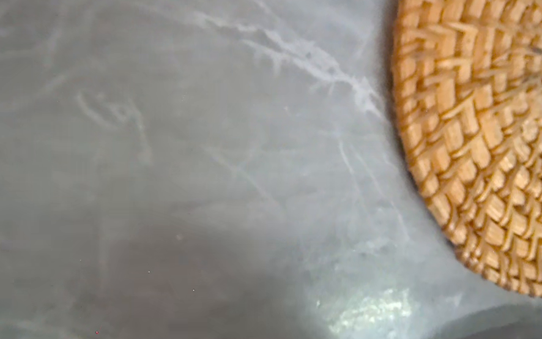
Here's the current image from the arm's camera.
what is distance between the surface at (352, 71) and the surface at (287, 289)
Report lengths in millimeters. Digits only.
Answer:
47
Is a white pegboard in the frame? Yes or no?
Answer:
No
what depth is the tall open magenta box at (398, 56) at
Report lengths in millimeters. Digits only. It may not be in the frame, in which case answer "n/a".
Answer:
n/a
